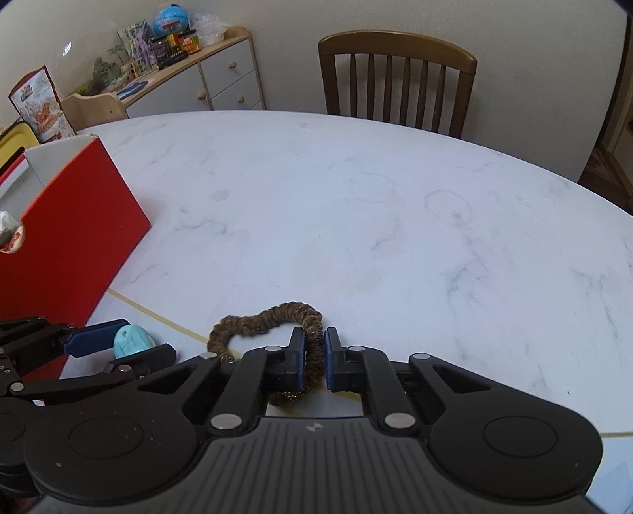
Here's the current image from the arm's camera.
The z-distance from the camera to the spot at column 102, row 312 is 8.0 inches.
From the spot at column 102, row 312 to the spot at column 278, row 382 it is 8.1 inches.
From the spot at column 434, row 312 to the spot at column 180, row 72 it is 31.7 inches.
Along the viewing axis, the spot at column 135, row 123 lies beyond the spot at column 434, row 312 by 10.3 inches.
The spot at column 80, row 329 has a depth from the camera of 5.6 inches.
Seen from the camera, the spot at column 235, row 386 lies at a depth of 2.8 inches.
